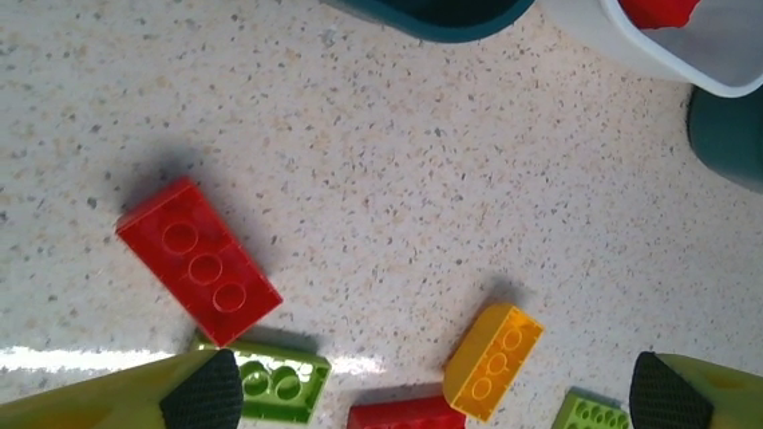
Answer farther or closer: relative to the camera, which way must the long red brick near (200, 259) move to reach the small green brick near (588, 420)?
=> Farther
Which sideways direction, as seen in the image, moves the gripper toward the orange brick near (491, 359)?
=> Right
Horizontal position check: is the orange brick near (491, 359) right or left of the long red brick near (200, 259) in the image?
=> Right
Seen in the photo, is the small green brick near (588, 420) positioned left or right of the long red brick near (200, 259)?
=> Right
In this photo, which way must the long red brick near (200, 259) travel vertically to reach the small green brick near (588, 420): up or down?
=> Down
